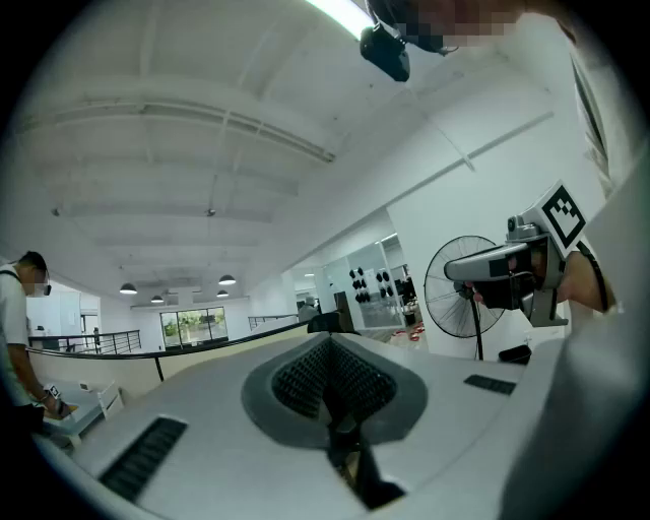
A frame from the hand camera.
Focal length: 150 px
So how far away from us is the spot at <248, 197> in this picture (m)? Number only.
3.10
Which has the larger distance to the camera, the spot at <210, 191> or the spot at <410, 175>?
spot at <210, 191>
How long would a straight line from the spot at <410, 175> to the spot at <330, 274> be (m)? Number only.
4.31
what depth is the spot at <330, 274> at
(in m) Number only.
5.45
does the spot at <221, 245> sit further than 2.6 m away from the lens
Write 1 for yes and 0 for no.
1
